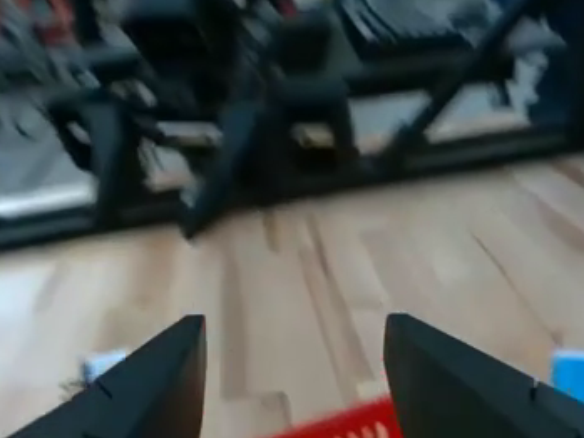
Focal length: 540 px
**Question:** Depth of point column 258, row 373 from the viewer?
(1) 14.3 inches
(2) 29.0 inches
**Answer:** 1

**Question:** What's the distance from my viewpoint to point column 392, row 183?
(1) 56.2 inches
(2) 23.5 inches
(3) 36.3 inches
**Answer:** 2

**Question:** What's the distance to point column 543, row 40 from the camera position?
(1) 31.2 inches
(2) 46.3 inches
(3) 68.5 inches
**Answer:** 1

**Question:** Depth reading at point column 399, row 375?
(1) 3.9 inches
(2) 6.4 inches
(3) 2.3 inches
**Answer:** 1

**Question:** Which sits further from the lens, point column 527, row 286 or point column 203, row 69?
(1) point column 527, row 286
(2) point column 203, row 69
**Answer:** 1

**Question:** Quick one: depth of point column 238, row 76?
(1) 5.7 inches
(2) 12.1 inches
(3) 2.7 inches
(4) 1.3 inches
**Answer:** 2

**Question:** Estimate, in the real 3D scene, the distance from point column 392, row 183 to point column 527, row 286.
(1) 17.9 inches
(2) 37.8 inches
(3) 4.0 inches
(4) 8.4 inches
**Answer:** 4

